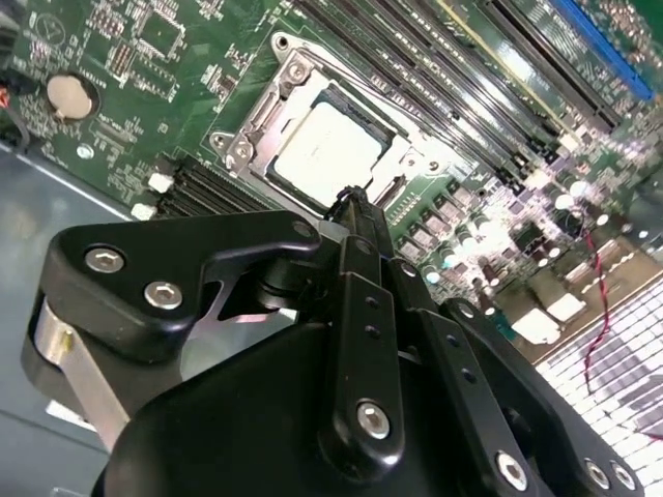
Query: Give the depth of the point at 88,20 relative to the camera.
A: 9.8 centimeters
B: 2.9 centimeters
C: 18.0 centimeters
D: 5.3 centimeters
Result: C: 18.0 centimeters
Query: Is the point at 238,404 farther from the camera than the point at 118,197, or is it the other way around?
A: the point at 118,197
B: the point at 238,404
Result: A: the point at 118,197
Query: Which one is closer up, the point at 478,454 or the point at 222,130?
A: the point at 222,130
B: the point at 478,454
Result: B: the point at 478,454
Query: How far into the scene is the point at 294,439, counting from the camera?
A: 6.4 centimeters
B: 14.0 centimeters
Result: A: 6.4 centimeters
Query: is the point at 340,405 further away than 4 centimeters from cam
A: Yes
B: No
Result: A: Yes
